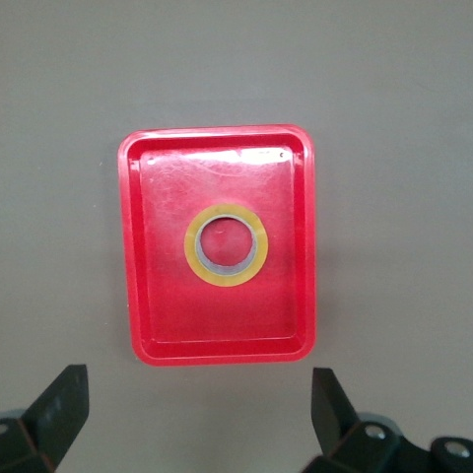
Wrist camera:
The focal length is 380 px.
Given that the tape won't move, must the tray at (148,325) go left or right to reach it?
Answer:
right
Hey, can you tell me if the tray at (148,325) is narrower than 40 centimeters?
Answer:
yes
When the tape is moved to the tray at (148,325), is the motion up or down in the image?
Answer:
down
